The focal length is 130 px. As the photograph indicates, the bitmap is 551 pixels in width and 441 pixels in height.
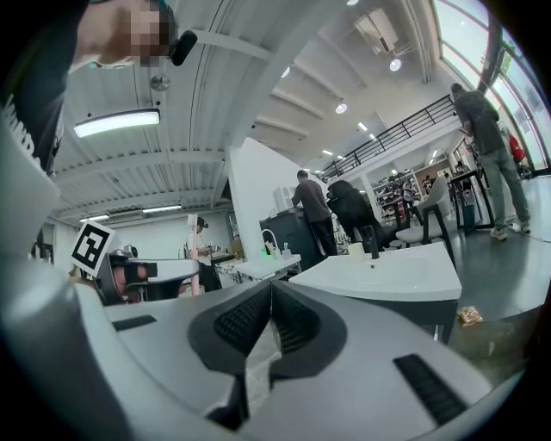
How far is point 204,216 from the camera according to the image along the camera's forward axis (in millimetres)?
3994

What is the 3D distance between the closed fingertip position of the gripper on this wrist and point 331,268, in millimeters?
710

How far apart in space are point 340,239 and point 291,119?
19.947ft

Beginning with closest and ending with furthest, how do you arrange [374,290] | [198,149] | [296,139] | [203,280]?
[374,290]
[203,280]
[198,149]
[296,139]

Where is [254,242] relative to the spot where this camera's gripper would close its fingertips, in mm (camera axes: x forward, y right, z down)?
(1712, -275, 297)

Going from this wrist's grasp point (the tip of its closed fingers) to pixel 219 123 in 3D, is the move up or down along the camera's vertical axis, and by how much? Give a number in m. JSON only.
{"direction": "up", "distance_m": 1.558}

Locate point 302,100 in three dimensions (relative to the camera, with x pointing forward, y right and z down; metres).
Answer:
(4.640, 1.284, -5.313)

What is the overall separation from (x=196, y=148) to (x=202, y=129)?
494 millimetres

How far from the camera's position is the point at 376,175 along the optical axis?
5137mm

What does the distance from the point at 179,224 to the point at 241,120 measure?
377.0 cm

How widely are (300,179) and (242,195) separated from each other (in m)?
0.892

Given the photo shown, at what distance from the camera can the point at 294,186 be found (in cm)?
377.8

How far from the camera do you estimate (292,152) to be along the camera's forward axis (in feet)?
24.840

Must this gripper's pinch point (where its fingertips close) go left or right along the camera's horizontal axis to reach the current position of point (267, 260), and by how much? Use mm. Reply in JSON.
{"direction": "left", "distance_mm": 71}

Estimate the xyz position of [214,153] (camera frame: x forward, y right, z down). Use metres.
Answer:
(2.295, -1.173, -1.266)

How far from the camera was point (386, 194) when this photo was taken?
457.3 centimetres

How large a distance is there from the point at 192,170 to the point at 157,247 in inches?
106.98

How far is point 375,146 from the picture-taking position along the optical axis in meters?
4.638

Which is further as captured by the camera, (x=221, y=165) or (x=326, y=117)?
(x=326, y=117)

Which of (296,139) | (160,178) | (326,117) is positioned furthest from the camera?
(296,139)

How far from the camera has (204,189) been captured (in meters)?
3.713

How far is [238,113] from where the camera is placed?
1.491m

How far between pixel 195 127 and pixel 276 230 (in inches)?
81.47

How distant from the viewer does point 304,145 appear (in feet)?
23.058

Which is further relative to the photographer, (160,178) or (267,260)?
(160,178)

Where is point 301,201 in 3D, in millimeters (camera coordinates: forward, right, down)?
(1817, 391, -225)
